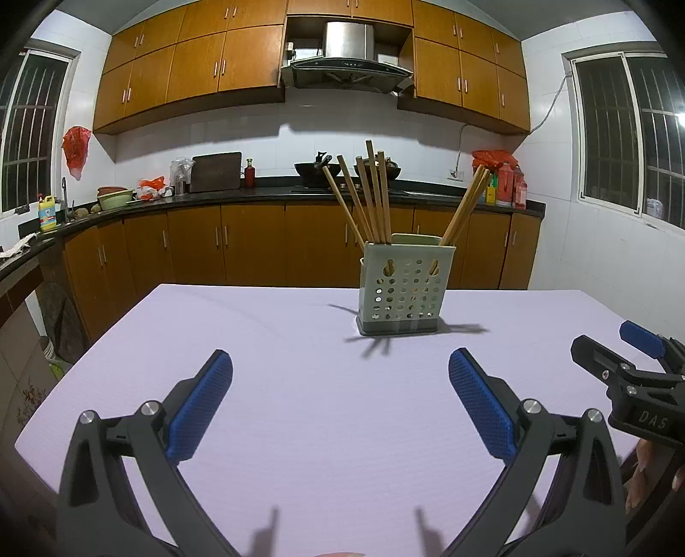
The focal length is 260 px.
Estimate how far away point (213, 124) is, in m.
1.64
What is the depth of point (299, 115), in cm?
172.0
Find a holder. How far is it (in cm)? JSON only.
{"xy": [400, 296], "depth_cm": 37.9}
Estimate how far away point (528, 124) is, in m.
1.54
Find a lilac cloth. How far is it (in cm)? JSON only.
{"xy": [338, 430], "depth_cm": 23.1}
